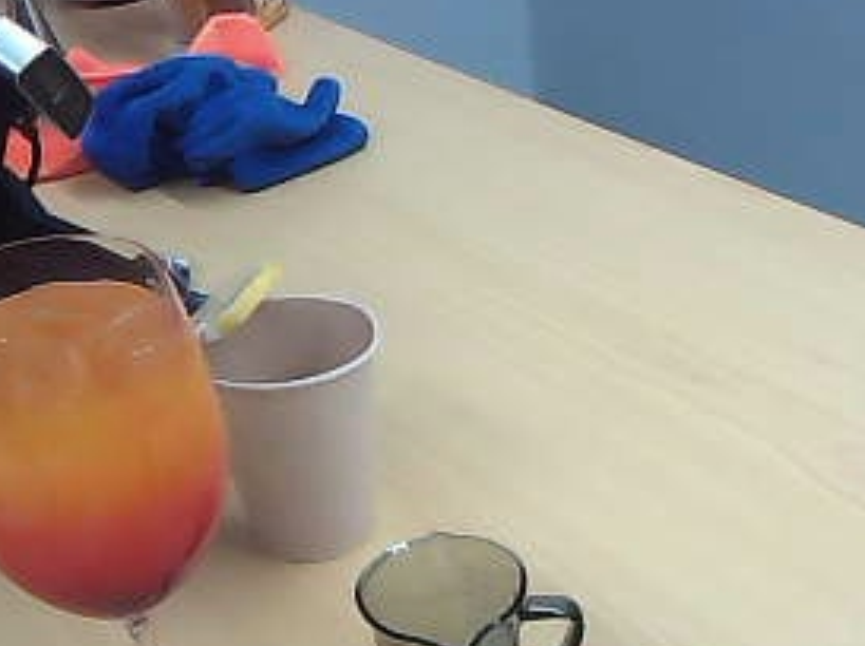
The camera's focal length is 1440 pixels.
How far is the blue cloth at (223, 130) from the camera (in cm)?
89.1
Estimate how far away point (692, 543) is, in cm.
61.4
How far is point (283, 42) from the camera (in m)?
1.146
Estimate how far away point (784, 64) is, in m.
2.109
